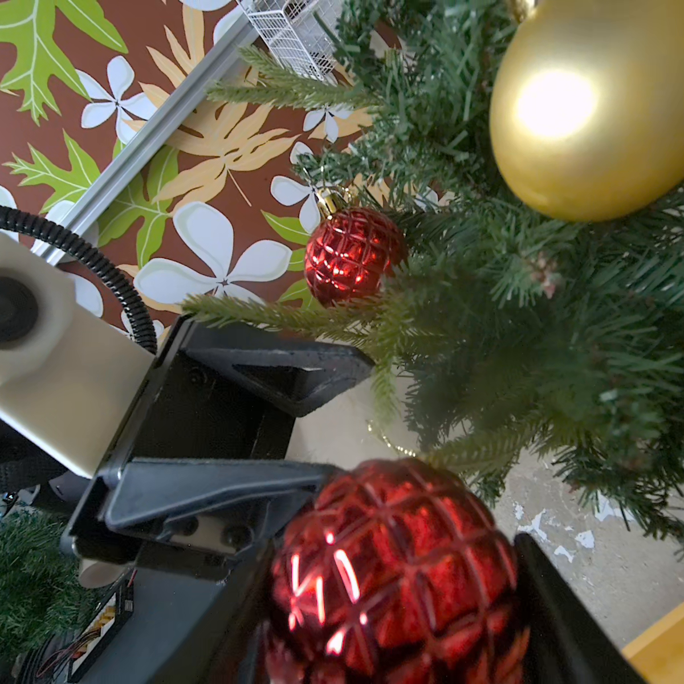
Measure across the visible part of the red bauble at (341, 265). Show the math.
Actual size: about 5.0 cm
Edge pixels: (317, 299), (381, 214)
Size in the image = sqrt((381 - 317)^2 + (299 - 214)^2) = 106 px
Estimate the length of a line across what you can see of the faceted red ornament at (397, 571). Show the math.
Actual size: about 4.7 cm
Edge pixels: (272, 571), (516, 571)
Size in the image = 516 - 272 = 244 px
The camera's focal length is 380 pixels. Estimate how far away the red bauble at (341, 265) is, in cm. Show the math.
Distance = focal length * actual size / size in the image = 380 * 5.0 / 106 = 17.9 cm
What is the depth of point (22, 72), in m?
0.487
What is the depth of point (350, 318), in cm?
17.3
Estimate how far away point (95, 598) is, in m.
0.725
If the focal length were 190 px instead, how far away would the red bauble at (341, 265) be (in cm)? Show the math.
Distance = focal length * actual size / size in the image = 190 * 5.0 / 106 = 9.0 cm
